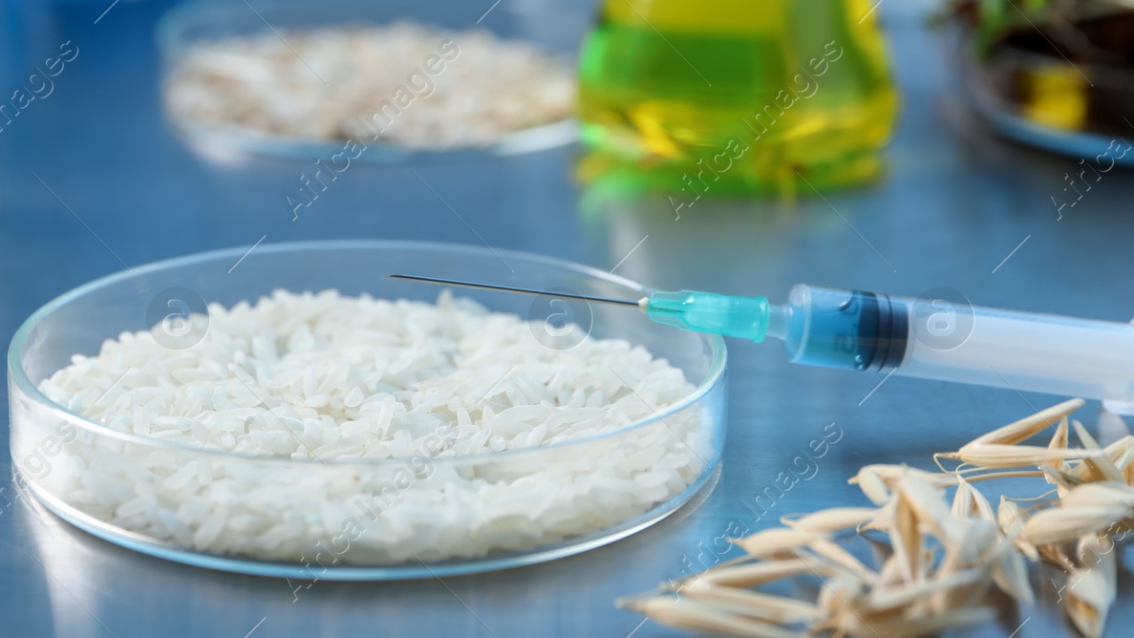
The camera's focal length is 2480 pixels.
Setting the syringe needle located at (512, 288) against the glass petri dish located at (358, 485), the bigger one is the glass petri dish.
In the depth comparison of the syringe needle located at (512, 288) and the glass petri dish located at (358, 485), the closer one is the glass petri dish.
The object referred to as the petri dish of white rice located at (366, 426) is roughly 10.0 cm long.
